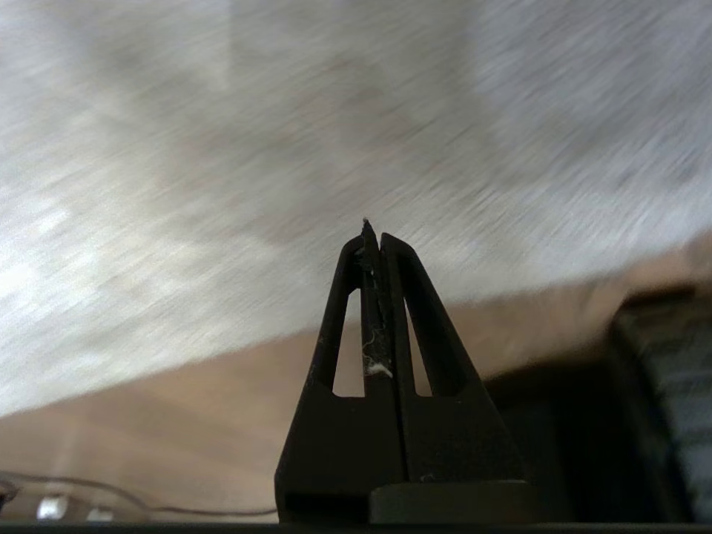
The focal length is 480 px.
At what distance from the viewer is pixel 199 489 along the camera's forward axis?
2.784 ft

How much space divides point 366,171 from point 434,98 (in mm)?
46

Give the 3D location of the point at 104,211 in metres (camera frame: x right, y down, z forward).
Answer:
(-0.126, -0.027, 0.235)

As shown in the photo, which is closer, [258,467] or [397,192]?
[397,192]

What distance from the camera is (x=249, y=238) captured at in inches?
10.07

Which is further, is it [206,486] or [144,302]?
[206,486]

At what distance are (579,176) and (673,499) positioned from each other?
7.11 inches

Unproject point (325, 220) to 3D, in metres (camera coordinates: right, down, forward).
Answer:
(-0.016, -0.023, 0.243)

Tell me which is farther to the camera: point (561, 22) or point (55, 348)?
point (55, 348)

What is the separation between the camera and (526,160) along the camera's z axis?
0.21 m

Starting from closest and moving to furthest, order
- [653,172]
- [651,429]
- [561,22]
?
[561,22], [653,172], [651,429]

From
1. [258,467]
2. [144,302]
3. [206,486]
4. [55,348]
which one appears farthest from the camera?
[206,486]

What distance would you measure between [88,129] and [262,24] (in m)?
0.09

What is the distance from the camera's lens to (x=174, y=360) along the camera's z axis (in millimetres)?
382

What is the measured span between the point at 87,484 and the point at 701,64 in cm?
98.8

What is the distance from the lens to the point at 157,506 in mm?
1005

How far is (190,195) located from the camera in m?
0.23

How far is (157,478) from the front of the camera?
2.547 feet

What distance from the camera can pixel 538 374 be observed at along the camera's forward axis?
1.409ft

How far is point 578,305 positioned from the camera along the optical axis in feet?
1.11

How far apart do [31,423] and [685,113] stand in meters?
0.65

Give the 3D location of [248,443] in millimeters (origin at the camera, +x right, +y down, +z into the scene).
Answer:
(-140, 229, 612)

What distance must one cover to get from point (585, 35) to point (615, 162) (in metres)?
0.07
